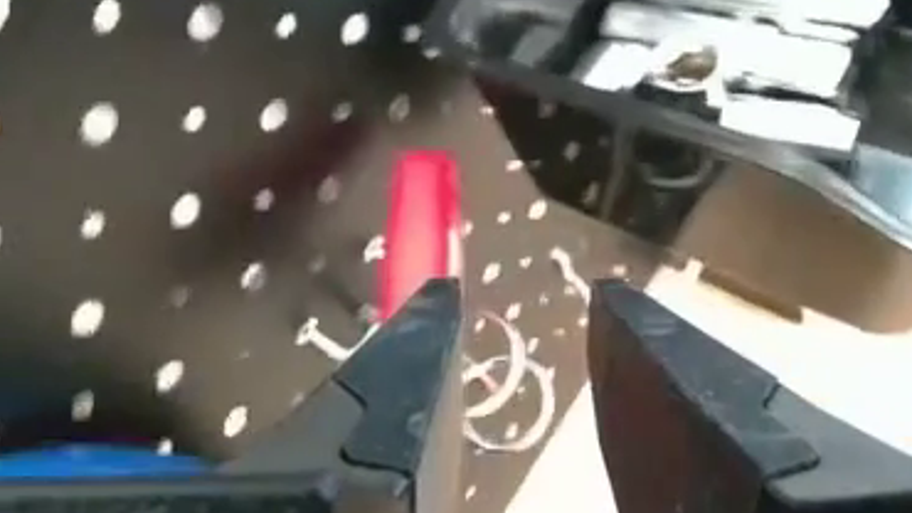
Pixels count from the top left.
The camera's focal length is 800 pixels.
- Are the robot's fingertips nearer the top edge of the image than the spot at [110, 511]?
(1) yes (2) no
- 1
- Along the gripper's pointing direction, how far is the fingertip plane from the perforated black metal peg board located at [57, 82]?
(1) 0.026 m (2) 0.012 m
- 1
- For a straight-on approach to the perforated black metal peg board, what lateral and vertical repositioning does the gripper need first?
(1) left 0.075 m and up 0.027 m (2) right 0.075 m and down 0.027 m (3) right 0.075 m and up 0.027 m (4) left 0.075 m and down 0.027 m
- 1
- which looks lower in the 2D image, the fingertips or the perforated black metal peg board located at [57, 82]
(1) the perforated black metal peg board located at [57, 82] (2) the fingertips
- 2
